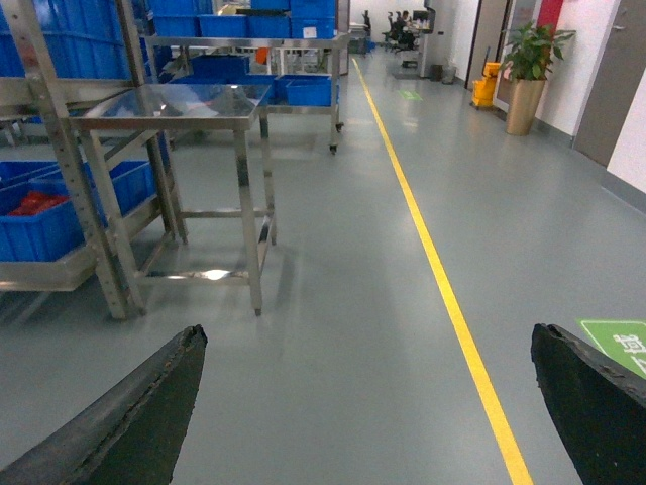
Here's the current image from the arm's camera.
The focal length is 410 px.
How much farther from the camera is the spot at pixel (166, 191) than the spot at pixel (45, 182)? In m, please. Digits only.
0.29
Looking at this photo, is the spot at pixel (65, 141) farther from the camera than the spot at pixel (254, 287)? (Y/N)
N
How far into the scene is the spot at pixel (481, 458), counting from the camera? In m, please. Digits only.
1.12
